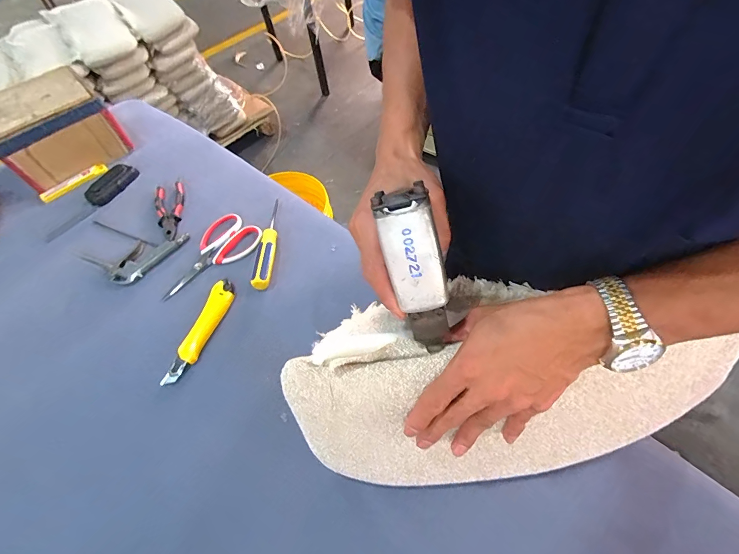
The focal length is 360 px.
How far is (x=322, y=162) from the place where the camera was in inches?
76.40

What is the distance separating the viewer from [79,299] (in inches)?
24.58

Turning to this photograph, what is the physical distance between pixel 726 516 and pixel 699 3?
1.663ft

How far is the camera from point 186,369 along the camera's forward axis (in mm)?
514

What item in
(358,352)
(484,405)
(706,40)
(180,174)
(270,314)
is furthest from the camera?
(180,174)

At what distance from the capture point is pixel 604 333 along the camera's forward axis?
0.243 m

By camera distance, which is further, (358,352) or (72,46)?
(72,46)

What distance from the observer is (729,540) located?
374mm

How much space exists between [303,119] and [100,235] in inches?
65.32

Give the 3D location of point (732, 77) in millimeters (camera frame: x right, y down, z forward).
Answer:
(140, -77, 140)

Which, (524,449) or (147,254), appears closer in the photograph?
(524,449)

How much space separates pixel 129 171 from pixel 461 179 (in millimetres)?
768

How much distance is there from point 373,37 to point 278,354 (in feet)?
5.358

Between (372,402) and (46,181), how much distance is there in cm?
85.7

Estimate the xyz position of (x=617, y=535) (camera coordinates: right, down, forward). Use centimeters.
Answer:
(25.7, 26.8, 37.6)

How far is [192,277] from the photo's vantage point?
0.605 meters

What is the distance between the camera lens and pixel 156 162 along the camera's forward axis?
79.6 centimetres

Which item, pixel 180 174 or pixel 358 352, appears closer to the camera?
pixel 358 352

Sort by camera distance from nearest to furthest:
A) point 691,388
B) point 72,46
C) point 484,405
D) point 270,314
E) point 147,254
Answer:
point 484,405 < point 691,388 < point 270,314 < point 147,254 < point 72,46

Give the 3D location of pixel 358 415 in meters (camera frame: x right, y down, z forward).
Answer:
(-0.010, 0.125, 0.326)

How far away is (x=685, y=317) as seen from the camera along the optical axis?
23.0 cm

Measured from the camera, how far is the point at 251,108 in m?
2.053

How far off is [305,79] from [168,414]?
7.525ft
